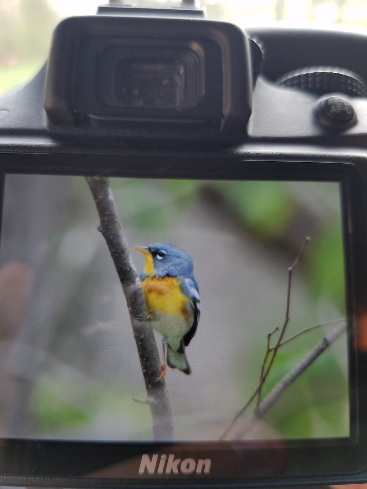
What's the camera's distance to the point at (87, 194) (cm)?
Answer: 12.1 centimetres
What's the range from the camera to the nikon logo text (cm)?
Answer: 11.9 centimetres
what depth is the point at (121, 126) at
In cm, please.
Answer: 12.2 centimetres
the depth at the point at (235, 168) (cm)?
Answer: 12.2 centimetres
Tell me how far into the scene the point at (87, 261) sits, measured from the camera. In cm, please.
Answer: 12.1 centimetres
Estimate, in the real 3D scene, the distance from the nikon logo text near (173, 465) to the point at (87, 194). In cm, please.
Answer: 5.0 centimetres
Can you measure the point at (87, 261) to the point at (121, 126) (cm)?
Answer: 2.5 centimetres
